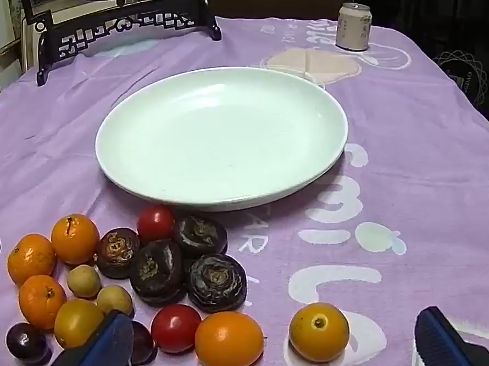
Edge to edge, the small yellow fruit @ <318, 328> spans 34 millimetres.
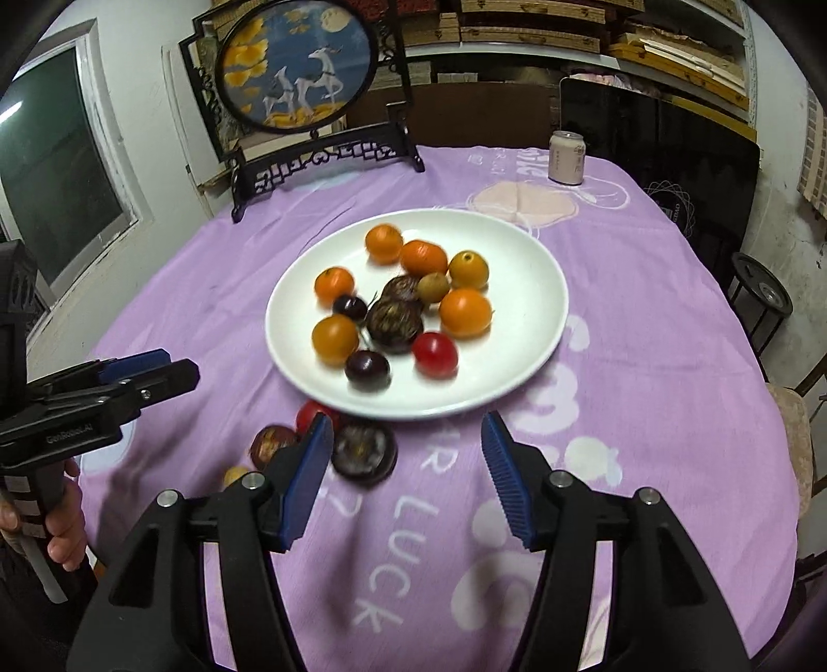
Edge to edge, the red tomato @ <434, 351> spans 30 millimetres.
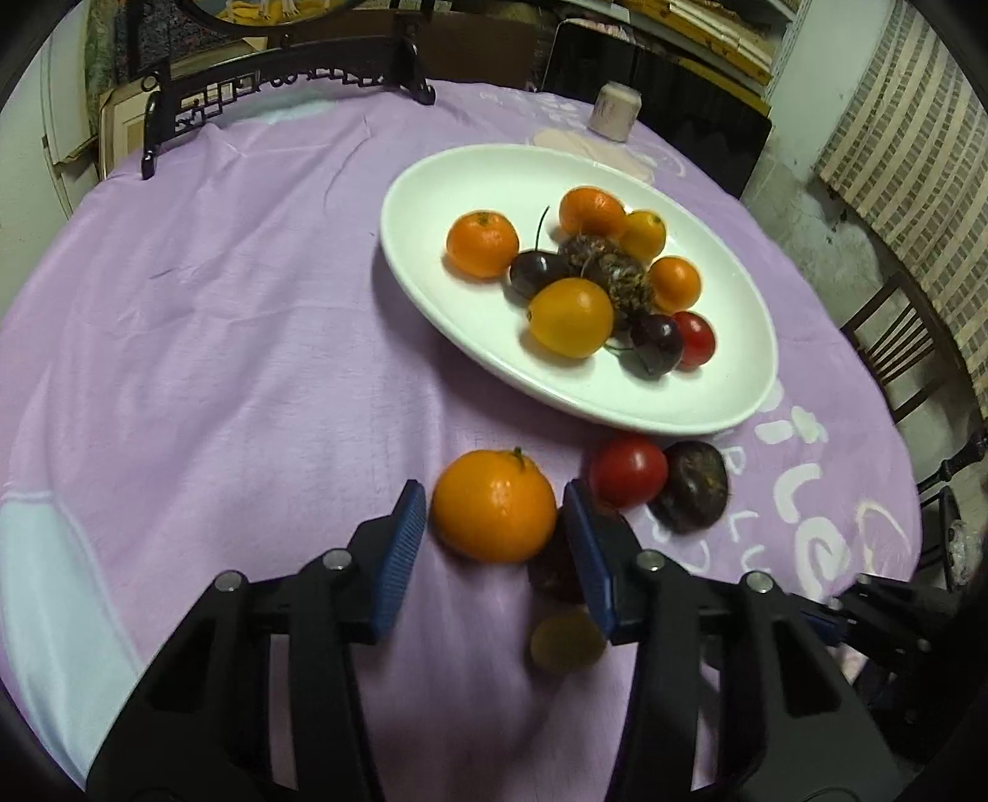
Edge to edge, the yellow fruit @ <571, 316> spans 35 millimetres.
